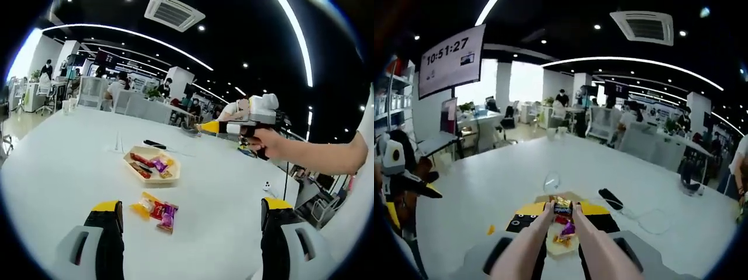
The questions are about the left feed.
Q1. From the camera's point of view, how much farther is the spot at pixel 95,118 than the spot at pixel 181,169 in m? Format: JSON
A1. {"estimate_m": 0.106}

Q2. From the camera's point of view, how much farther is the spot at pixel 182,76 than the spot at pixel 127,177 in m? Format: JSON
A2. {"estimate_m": 4.710}

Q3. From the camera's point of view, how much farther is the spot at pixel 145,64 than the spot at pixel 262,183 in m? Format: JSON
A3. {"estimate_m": 4.253}

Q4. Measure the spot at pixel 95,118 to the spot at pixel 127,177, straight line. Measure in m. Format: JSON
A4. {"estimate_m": 0.573}

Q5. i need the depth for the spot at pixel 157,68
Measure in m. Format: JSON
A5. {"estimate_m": 5.158}

